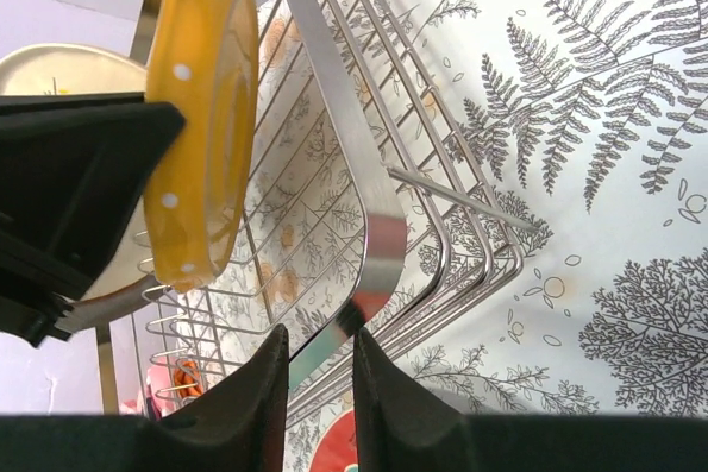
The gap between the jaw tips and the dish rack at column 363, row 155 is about 2.3 inches.
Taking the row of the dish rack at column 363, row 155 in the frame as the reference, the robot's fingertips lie below it.
